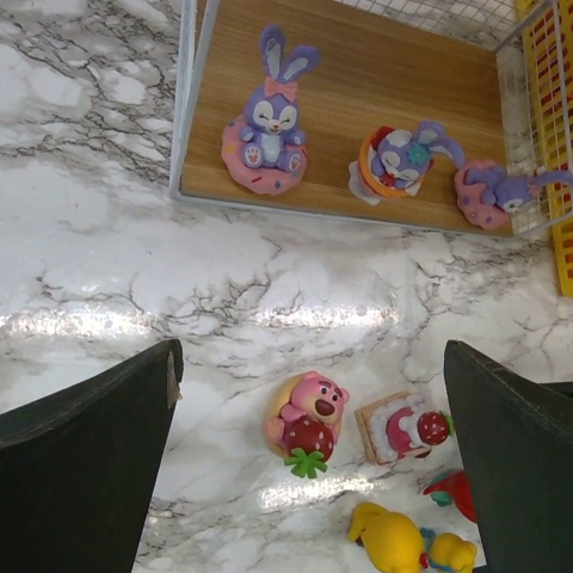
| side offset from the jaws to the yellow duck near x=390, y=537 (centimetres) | 4 right |
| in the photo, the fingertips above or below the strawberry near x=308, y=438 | above |
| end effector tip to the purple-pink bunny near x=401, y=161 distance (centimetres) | 20 |
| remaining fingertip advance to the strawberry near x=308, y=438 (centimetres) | 3 |
